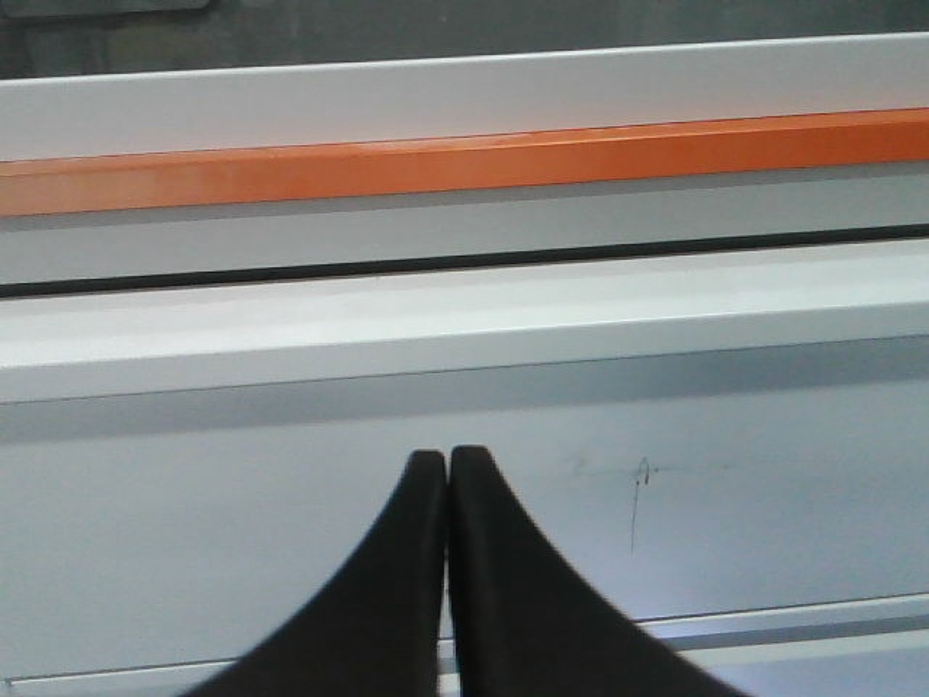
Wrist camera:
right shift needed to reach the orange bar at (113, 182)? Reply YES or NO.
NO
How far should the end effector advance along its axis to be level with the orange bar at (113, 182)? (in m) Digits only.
0.228
